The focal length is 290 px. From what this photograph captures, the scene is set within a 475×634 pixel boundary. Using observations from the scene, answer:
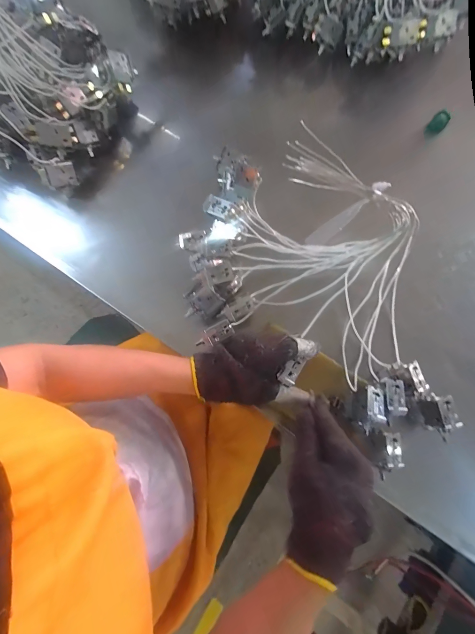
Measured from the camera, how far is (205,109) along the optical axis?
626 mm

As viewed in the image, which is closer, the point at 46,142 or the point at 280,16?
the point at 46,142

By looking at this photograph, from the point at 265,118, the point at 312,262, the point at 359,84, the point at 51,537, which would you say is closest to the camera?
the point at 51,537

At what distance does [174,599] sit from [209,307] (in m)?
0.349

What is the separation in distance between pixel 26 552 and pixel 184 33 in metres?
0.873

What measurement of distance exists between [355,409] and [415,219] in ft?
0.937

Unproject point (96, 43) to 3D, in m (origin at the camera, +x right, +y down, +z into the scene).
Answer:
(-0.250, -0.485, 0.520)

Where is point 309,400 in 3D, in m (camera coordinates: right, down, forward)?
(0.084, 0.098, 0.341)

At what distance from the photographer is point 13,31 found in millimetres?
428

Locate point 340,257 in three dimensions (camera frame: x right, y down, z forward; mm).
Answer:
(154, -88, 436)

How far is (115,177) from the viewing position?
540 millimetres

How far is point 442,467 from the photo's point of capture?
1.467 feet

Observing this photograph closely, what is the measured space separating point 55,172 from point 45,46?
20.5 centimetres

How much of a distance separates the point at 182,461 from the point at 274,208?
1.532 feet

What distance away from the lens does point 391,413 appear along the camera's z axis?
0.341 meters

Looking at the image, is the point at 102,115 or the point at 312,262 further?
the point at 102,115

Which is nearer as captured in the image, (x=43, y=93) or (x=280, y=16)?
(x=43, y=93)

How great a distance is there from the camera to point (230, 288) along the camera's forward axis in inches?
16.51

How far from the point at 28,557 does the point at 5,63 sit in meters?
0.644

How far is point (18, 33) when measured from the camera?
43.1 cm

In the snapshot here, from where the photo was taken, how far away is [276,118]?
2.365ft

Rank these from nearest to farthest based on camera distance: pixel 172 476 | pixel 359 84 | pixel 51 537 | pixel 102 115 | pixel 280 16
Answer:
pixel 51 537, pixel 172 476, pixel 102 115, pixel 280 16, pixel 359 84

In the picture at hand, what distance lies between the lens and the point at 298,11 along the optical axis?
57.4 cm
